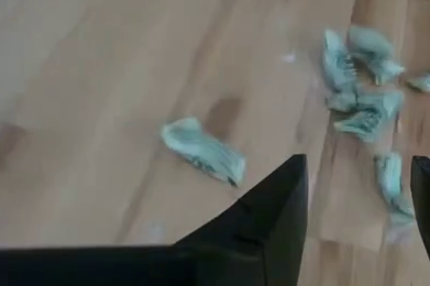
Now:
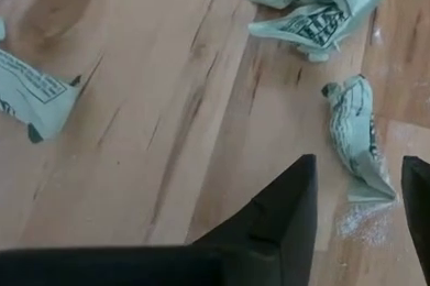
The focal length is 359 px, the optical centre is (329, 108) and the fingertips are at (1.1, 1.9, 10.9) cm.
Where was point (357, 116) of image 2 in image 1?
[394, 173]
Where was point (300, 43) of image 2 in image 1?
[358, 132]
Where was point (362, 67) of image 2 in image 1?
[392, 146]
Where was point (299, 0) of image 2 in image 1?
[356, 108]
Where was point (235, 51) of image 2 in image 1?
[320, 137]
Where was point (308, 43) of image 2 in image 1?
[362, 132]
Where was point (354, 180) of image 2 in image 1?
[393, 210]
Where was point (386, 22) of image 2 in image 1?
[404, 118]
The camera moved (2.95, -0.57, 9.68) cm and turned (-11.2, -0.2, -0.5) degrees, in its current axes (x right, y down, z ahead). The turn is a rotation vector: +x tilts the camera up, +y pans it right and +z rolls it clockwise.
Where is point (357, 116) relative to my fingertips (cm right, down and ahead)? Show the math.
Match in image 1: (394, 173)
Lens distortion: small
Without the rotation = (394, 173) rotated by (11.2, 0.2, 0.5) degrees = (394, 103)
Disparity in x = 394 - 357 = 37 px
Pixels from centre = 394 - 329 = 65 px
Depth = (focal length · move right - pixels from centre · move ahead) / disparity = (359 · 2.95 - 65 · 9.68) / 37 = (1059.05 - 629.2) / 37 = 429.85 / 37 = 11.6 cm
Right of the camera = (x - centre x) · depth / focal length = (357 - 329) · 11.6 / 359 = 0.9 cm
Down from the camera = (y - centre y) · depth / focal length = (116 - 108) · 11.6 / 359 = 0.3 cm
From the fingertips = (right, down, depth) - fingertips = (0.9, 0.3, 11.6) - (1.1, 1.9, 10.9) = (-0.2, -1.6, 0.7) cm
Is that point where the fingertips would close? maybe
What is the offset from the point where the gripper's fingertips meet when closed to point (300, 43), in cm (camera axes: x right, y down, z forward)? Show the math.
Match in image 1: (358, 132)
Lens distortion: small
Without the rotation = (358, 132) rotated by (11.2, 0.2, 0.5) degrees = (360, 62)
Disparity in x = 360 - 300 = 60 px
Pixels from centre = 360 - 329 = 31 px
Depth = (focal length · move right - pixels from centre · move ahead) / disparity = (359 · 2.95 - 31 · 9.68) / 60 = (1059.05 - 300.08) / 60 = 758.97 / 60 = 12.6 cm
Right of the camera = (x - centre x) · depth / focal length = (300 - 329) · 12.6 / 359 = -1.0 cm
Down from the camera = (y - centre y) · depth / focal length = (43 - 108) · 12.6 / 359 = -2.3 cm
From the fingertips = (right, down, depth) - fingertips = (-1.0, -2.3, 12.6) - (1.1, 1.9, 10.9) = (-2.1, -4.2, 1.7) cm
Is that point where the fingertips would close? no
